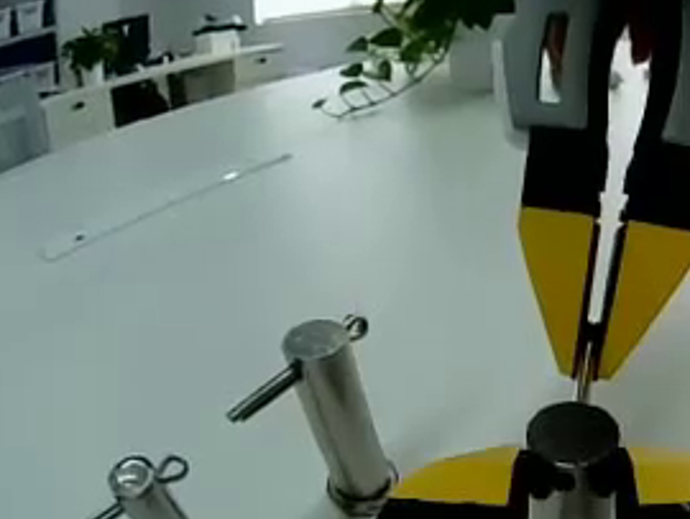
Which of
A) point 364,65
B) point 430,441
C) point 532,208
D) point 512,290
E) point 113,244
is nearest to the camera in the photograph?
point 532,208

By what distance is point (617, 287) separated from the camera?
0.126 meters

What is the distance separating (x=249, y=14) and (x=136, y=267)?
4273 millimetres

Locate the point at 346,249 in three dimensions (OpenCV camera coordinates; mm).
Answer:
(1, -7, 356)

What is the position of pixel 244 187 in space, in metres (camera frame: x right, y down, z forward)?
(-0.101, -0.065, 0.520)

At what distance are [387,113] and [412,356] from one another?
1.821 feet

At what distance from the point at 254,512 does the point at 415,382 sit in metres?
0.090

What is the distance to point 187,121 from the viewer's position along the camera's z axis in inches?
37.20

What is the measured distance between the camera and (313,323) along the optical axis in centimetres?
15.8

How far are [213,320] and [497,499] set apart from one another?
0.236m

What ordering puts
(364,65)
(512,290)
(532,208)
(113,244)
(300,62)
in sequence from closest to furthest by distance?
(532,208), (512,290), (113,244), (364,65), (300,62)

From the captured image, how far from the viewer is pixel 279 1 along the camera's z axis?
3808mm

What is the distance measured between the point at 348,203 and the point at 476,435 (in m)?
0.274

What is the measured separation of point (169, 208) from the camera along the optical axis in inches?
19.68

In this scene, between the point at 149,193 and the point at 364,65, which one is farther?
the point at 364,65

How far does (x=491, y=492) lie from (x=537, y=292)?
0.207ft

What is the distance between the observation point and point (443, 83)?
94.9cm

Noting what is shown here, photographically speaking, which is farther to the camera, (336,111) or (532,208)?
(336,111)

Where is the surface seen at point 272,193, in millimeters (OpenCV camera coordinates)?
(-68, -58, 491)

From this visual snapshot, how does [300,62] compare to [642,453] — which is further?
[300,62]

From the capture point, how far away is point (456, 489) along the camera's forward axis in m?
0.094

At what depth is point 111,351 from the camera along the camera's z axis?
288mm

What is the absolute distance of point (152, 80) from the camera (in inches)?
144.82
